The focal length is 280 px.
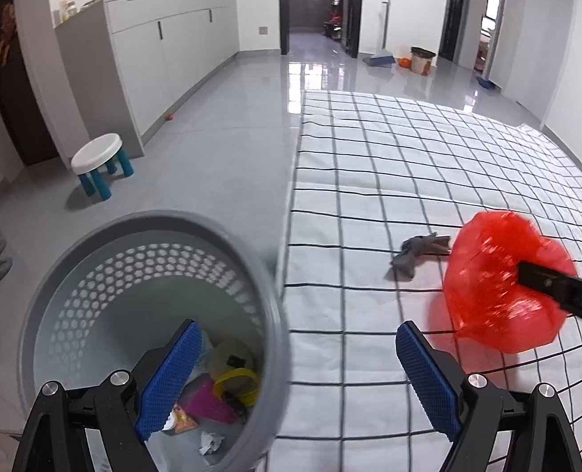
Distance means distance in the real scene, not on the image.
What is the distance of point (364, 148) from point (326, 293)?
22.6 centimetres

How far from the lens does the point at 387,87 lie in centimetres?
187.0

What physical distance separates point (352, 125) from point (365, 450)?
40.9cm

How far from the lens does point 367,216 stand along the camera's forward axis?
0.263 metres

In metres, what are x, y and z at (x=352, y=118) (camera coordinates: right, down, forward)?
(0.100, -0.194, 0.413)

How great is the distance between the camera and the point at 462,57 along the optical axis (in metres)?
2.998

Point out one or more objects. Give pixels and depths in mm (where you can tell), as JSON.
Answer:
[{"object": "grey perforated basket", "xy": [75, 272], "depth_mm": 224}, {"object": "small grey rag", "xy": [417, 252], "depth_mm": 221}, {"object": "yellow ring", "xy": [238, 381]}, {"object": "crumpled white scrap", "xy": [210, 441], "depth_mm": 279}]

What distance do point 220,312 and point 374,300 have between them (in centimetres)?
19.9

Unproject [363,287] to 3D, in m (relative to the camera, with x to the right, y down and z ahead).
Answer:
(0.058, 0.041, 0.212)

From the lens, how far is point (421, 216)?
265 mm

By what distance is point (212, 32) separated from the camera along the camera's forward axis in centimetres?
171.4

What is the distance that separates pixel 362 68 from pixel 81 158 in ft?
7.894

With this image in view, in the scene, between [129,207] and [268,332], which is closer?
[268,332]

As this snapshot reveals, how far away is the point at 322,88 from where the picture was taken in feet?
5.712

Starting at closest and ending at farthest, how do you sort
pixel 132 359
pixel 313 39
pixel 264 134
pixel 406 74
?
pixel 132 359 < pixel 264 134 < pixel 406 74 < pixel 313 39

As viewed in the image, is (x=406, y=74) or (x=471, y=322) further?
(x=406, y=74)

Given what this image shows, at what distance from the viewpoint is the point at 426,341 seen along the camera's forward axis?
0.286 ft

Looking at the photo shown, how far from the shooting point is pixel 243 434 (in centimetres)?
12.4
